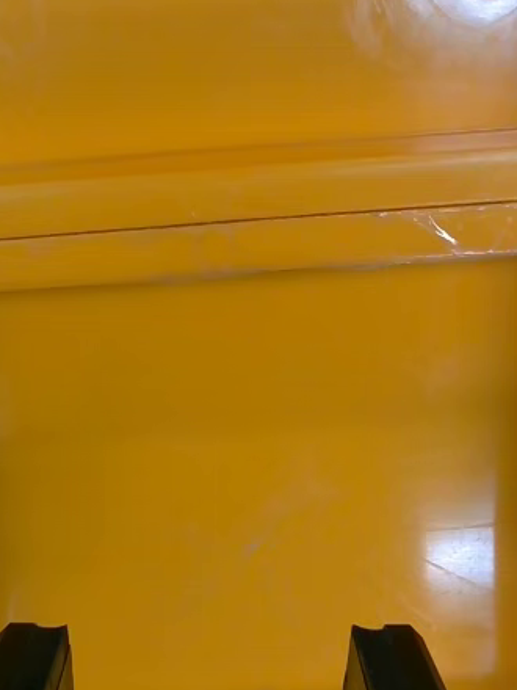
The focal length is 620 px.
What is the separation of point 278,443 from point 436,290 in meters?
0.09

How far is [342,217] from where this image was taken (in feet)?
0.60

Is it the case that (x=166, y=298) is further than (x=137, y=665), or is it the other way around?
(x=137, y=665)

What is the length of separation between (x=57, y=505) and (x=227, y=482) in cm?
7.8

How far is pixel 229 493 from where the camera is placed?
0.28 metres

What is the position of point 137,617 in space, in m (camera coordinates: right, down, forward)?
(-0.059, 0.132, 0.295)

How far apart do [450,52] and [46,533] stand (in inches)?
10.30

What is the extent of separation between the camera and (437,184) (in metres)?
0.18

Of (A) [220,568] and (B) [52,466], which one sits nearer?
(B) [52,466]

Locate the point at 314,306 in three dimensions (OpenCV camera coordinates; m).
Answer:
(0.022, -0.016, 0.256)

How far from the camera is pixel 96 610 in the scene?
0.960 feet

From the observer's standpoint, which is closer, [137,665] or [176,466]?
[176,466]

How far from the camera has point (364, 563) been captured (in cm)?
29.6

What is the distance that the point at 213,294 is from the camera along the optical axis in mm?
251

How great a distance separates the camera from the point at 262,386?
0.869ft

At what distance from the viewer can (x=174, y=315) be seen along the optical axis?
25.2cm

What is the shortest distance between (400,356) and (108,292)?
0.12m

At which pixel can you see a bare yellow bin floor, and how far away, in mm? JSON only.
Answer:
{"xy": [227, 468], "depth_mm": 275}
